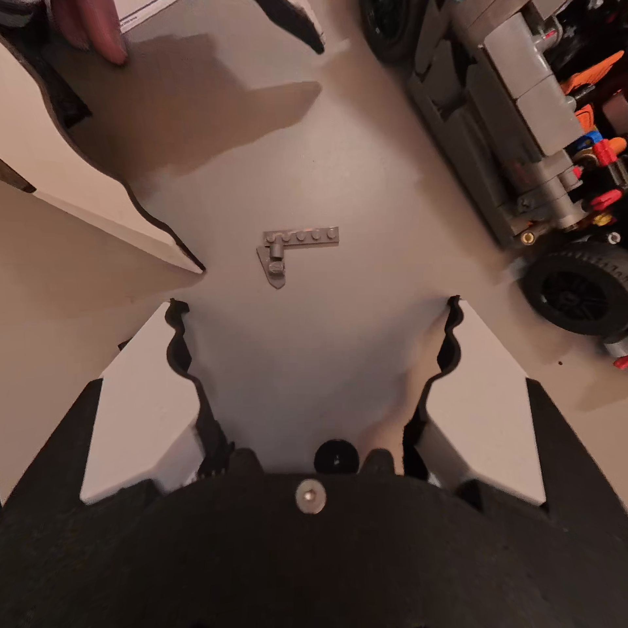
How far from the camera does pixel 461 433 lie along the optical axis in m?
0.065

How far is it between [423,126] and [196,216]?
13.3cm

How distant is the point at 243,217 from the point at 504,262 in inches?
5.66

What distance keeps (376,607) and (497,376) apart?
0.222ft

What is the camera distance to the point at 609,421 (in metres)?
0.142

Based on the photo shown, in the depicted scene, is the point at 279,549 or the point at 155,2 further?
the point at 155,2

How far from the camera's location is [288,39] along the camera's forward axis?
0.473 feet

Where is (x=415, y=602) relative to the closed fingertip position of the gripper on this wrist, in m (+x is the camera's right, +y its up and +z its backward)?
(0.014, -0.057, 0.114)

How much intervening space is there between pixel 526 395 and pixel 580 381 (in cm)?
10.9

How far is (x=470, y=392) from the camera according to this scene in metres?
0.075

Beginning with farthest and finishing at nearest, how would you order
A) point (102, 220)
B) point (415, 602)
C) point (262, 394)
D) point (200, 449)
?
point (262, 394), point (102, 220), point (200, 449), point (415, 602)

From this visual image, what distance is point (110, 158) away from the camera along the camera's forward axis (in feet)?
0.471

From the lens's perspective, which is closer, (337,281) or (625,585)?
(625,585)

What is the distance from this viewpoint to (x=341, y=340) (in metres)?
0.143

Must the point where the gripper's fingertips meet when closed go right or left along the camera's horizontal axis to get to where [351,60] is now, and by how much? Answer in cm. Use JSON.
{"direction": "right", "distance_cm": 2.0}

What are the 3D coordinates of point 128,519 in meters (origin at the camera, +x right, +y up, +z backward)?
(-0.035, -0.038, -0.049)

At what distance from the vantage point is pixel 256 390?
0.143m

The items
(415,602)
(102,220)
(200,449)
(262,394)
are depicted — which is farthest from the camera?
(262,394)

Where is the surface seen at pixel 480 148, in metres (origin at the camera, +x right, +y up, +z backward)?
(0.077, 0.077, -0.123)

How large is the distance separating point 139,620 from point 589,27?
21.7 cm

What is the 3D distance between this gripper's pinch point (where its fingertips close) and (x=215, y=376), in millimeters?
73

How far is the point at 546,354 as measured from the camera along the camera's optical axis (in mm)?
142

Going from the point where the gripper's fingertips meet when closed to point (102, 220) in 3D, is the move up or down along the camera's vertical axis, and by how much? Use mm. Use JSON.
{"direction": "up", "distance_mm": 22}

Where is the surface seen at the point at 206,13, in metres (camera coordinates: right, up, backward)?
(-0.059, 0.164, -0.144)

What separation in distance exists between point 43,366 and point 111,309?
0.047m

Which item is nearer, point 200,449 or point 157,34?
point 200,449

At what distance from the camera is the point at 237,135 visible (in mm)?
144
